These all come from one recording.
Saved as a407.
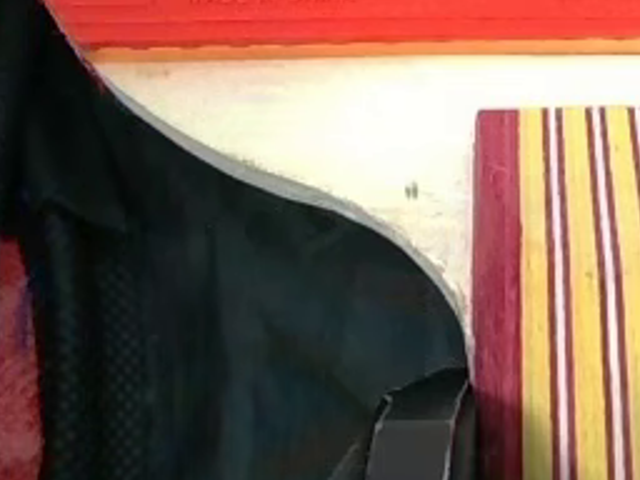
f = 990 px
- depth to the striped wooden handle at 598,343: 85 millimetres
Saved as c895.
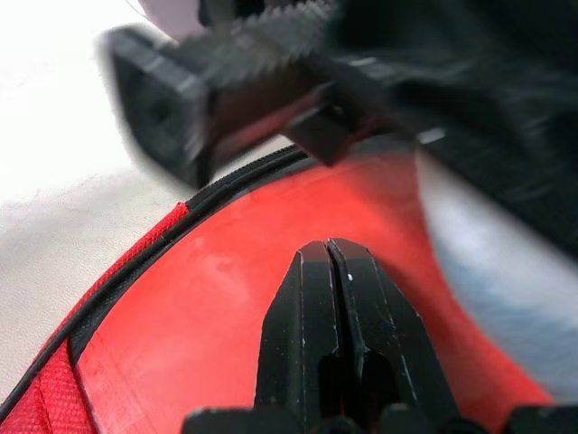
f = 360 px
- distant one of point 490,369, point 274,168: point 274,168
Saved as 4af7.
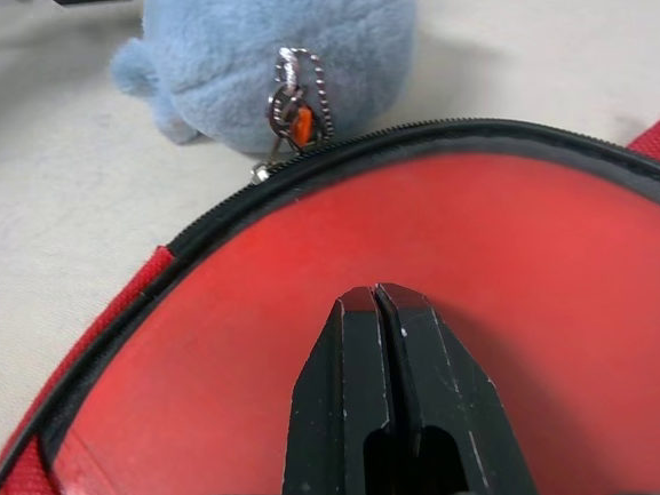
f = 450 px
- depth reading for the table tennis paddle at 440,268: 108 millimetres
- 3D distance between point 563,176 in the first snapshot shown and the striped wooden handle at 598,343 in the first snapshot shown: 20 millimetres
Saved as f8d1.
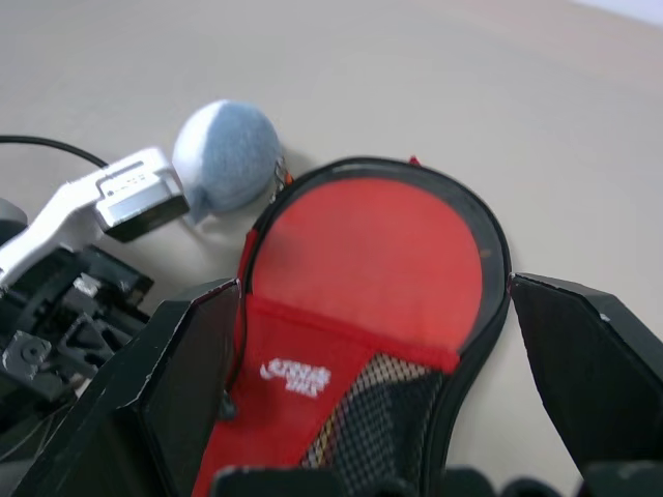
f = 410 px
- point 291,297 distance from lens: 243 millimetres
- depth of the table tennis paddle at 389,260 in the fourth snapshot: 261 millimetres
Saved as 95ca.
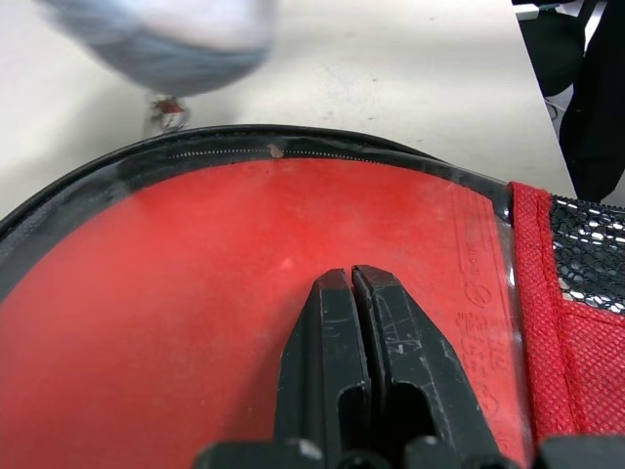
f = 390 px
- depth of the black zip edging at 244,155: 145 millimetres
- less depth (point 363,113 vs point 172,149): point 172,149
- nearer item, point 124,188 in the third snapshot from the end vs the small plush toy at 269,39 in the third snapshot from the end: the small plush toy at 269,39 in the third snapshot from the end
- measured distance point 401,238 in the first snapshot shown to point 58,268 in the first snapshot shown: 42 millimetres
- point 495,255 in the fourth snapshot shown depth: 263 millimetres
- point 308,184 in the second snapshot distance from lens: 120 millimetres
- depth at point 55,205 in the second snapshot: 151 millimetres
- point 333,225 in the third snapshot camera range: 114 millimetres
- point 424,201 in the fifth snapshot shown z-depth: 128 millimetres
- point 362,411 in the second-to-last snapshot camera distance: 203 millimetres
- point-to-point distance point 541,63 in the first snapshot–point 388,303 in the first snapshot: 33 millimetres
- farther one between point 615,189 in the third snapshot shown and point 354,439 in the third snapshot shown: point 615,189 in the third snapshot shown
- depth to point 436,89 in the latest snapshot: 200 millimetres
